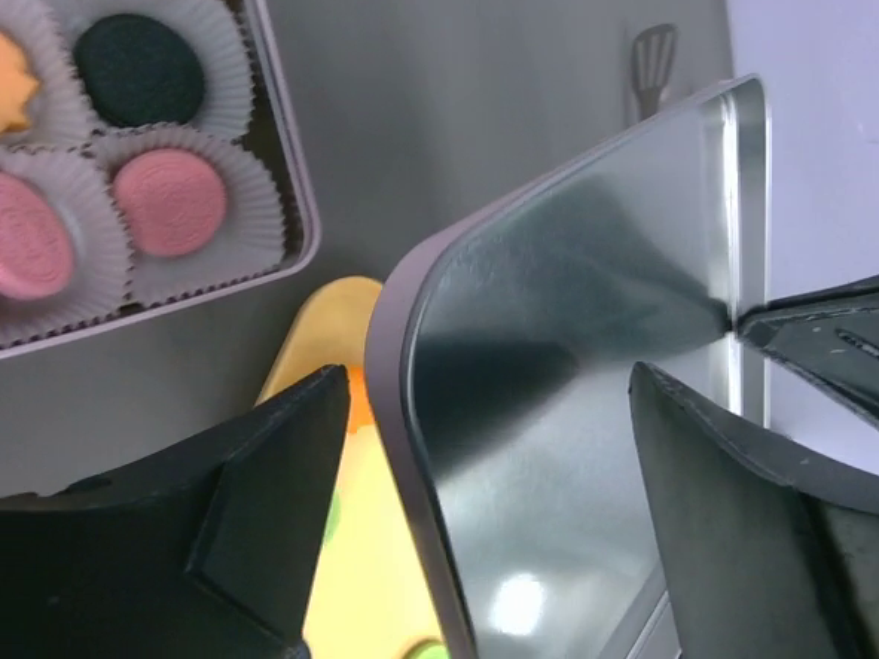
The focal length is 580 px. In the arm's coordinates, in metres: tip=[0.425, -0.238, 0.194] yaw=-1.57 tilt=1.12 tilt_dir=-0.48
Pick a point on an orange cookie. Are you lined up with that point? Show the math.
Orange cookie: at (27, 87)
Spot straight below the gripper: (487, 377)
Offset right in the image ≈ -0.085 m
Offset up in the image ≈ 0.098 m
Image right, in the arm's axes = (cos(yaw), sin(yaw)) = (cos(-1.57), sin(-1.57)) = (0.001, -1.000)
Image up, in the arm's axes = (-sin(yaw), cos(yaw)) = (1.000, 0.001)
Move = offset right × image right + offset up × image up = -0.085 × (0.001, -1.000) + 0.098 × (1.000, 0.001) = (0.098, 0.085) m
Goal = tip + move = (0.425, -0.238) + (0.098, 0.085) = (0.523, -0.153) m
Length of the move = √(0.098² + 0.085²) = 0.130 m
Lined up (within 0.02 m)? 0.130 ≥ 0.02, so no
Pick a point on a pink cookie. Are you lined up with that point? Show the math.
Pink cookie: at (170, 194)
Spot straight below the gripper: (487, 377)
Offset right in the image ≈ -0.039 m
Offset up in the image ≈ 0.068 m
Image right, in the arm's axes = (cos(yaw), sin(yaw)) = (cos(-1.57), sin(-1.57)) = (0.001, -1.000)
Image up, in the arm's axes = (-sin(yaw), cos(yaw)) = (1.000, 0.001)
Move = offset right × image right + offset up × image up = -0.039 × (0.001, -1.000) + 0.068 × (1.000, 0.001) = (0.068, 0.039) m
Goal = tip + move = (0.425, -0.238) + (0.068, 0.039) = (0.493, -0.199) m
Length of the move = √(0.068² + 0.039²) = 0.078 m
Lined up (within 0.02 m)? 0.078 ≥ 0.02, so no
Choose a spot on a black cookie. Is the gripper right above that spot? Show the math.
Black cookie: at (143, 78)
Spot straight below the gripper: (487, 377)
Offset right in the image ≈ -0.049 m
Offset up in the image ≈ 0.113 m
Image right, in the arm's axes = (cos(yaw), sin(yaw)) = (cos(-1.57), sin(-1.57)) = (0.001, -1.000)
Image up, in the arm's axes = (-sin(yaw), cos(yaw)) = (1.000, 0.001)
Move = offset right × image right + offset up × image up = -0.049 × (0.001, -1.000) + 0.113 × (1.000, 0.001) = (0.113, 0.049) m
Goal = tip + move = (0.425, -0.238) + (0.113, 0.049) = (0.538, -0.189) m
Length of the move = √(0.113² + 0.049²) = 0.123 m
Lined up (within 0.02 m)? 0.123 ≥ 0.02, so no
